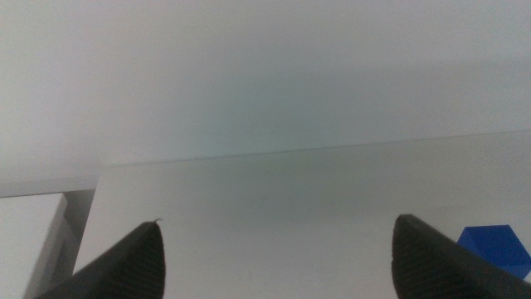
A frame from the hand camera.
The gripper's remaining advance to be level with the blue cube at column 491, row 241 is 226 mm.
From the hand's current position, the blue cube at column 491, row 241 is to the right.
